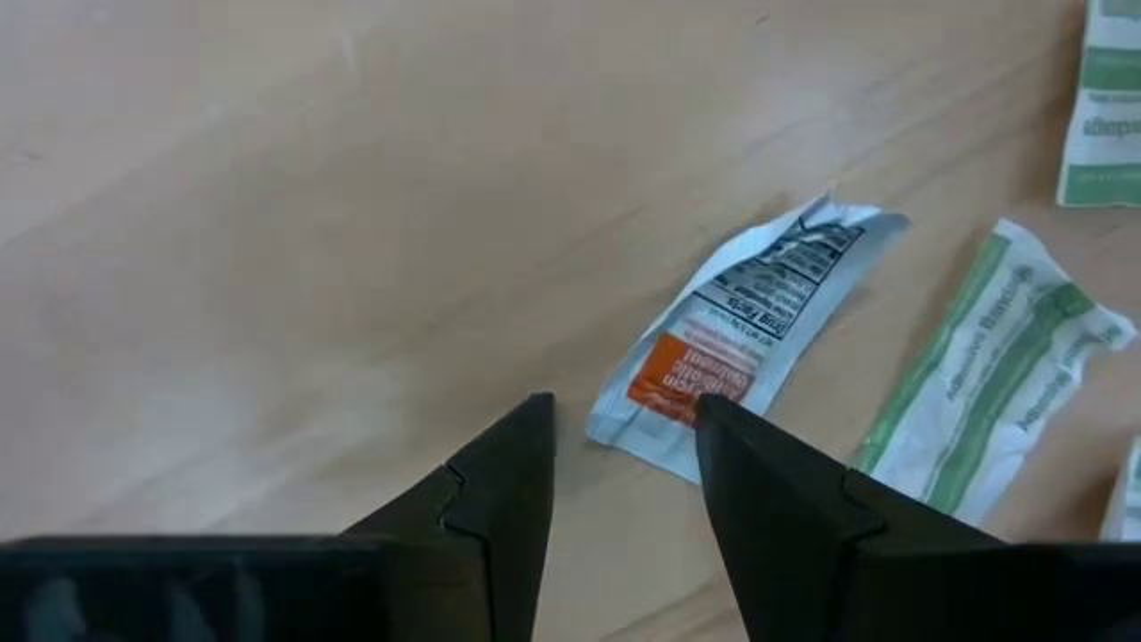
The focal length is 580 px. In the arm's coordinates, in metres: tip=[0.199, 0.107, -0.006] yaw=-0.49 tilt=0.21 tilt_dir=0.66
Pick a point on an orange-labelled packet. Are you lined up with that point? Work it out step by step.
Orange-labelled packet: pixel (731, 339)
Spot straight below the gripper: (625, 422)
Error right in the image ≈ 0.021 m
Error up in the image ≈ 0.017 m
Image right, in the arm's axes = (cos(yaw), sin(yaw)) = (cos(-0.49), sin(-0.49)) = (0.882, -0.471)
Image up, in the arm's axes = (-sin(yaw), cos(yaw)) = (0.471, 0.882)
Move = error right × image right + error up × image up = 0.021 × (0.882, -0.471) + 0.017 × (0.471, 0.882) = (0.027, 0.005) m
New position = tip + move = (0.199, 0.107) + (0.027, 0.005) = (0.226, 0.112) m
Distance to move = √(0.027² + 0.005²) = 0.027 m
Lined up (within 0.02 m)? 0.027 ≥ 0.02, so no
